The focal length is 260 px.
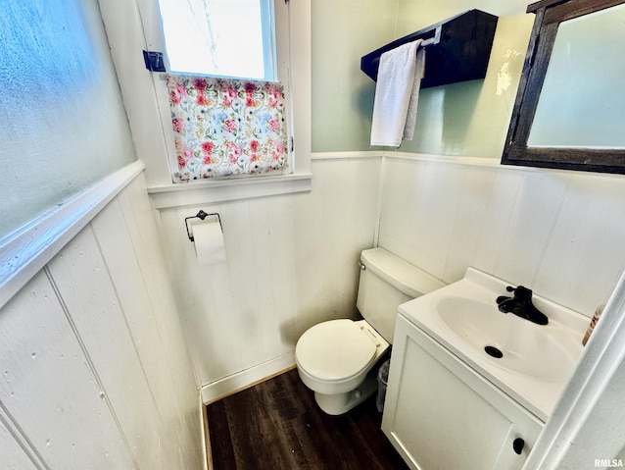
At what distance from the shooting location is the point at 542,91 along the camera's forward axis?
81 centimetres

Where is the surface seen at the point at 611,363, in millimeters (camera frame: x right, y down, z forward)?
(387, 166, 334)

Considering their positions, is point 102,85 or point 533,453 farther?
point 102,85

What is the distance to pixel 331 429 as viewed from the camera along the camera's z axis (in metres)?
1.36

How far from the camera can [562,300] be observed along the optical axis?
92cm

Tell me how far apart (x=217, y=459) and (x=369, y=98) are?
6.48 ft

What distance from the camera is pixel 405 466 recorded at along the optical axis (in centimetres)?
120

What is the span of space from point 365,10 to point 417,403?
5.83 feet

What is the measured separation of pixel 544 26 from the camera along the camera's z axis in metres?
0.76

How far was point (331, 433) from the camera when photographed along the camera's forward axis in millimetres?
1346

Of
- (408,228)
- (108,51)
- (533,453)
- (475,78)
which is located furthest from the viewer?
(408,228)

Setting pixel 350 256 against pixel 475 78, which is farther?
pixel 350 256

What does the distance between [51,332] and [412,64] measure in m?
1.26

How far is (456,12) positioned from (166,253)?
1.60 metres

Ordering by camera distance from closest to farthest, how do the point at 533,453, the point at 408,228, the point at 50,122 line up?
1. the point at 50,122
2. the point at 533,453
3. the point at 408,228

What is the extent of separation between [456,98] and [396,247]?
31.9 inches

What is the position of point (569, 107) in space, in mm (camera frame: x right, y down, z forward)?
(782, -387, 783)

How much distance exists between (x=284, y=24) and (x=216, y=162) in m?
0.65

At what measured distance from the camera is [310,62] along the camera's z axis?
3.86 ft

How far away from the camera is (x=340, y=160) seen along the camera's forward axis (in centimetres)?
142

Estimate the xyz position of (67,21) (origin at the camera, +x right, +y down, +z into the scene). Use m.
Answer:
(-0.48, -0.41, 0.50)

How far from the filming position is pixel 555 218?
893mm
